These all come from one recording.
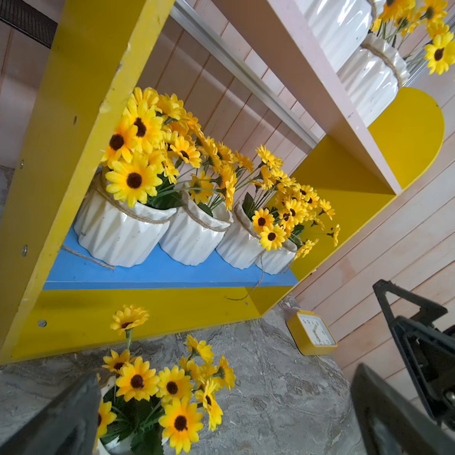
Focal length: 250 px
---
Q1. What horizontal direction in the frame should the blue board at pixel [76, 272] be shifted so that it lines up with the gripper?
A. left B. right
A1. B

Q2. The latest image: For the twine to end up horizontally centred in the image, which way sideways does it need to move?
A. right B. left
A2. A

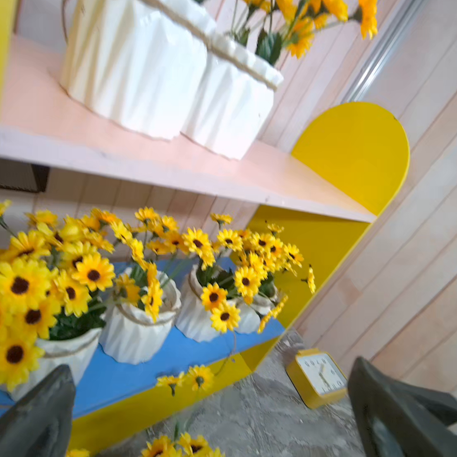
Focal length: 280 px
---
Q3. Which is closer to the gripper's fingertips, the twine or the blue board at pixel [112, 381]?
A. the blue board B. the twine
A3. B

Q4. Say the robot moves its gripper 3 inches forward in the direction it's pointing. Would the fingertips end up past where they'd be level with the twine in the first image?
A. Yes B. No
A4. B

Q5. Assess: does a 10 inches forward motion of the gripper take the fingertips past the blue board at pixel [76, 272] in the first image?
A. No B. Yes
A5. B

